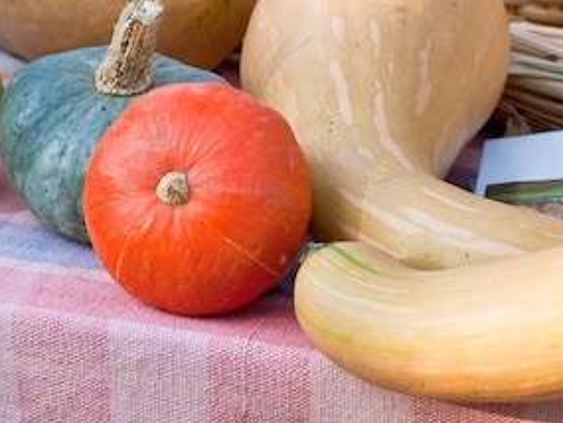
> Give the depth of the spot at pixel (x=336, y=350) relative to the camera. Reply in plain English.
1.30 meters.
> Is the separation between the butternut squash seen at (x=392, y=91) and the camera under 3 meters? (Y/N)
Y
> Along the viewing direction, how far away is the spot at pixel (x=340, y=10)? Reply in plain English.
Depth: 1.58 meters.
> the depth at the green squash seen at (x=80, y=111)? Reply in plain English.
Depth: 1.49 meters.
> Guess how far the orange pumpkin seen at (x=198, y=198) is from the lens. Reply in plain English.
1.34 meters, roughly.
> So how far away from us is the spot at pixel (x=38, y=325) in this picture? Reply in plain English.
That's 1.38 meters.
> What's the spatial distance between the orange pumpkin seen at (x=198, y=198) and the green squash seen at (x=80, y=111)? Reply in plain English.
approx 0.18 meters
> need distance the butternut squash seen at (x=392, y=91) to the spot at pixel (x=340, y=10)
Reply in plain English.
The distance is about 0.09 meters.
